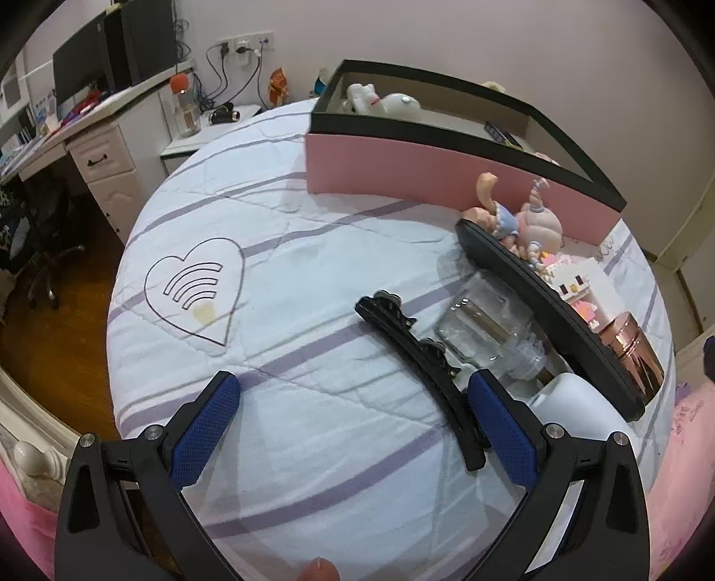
Let me know the depth of point x=513, y=136.
Answer: about 29.9 centimeters
Estimate the distance that separates point x=326, y=431 and point x=547, y=300.
Answer: about 11.4 centimeters
Where along the depth axis is point x=326, y=431, counting from the camera?
Answer: about 10.0 centimeters
